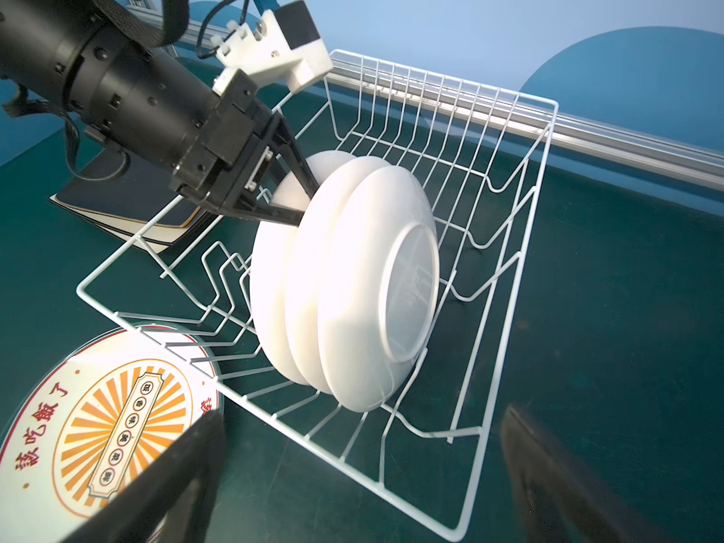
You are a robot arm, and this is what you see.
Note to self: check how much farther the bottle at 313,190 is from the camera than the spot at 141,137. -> Not in this picture.
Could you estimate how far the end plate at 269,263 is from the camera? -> 0.202 m.
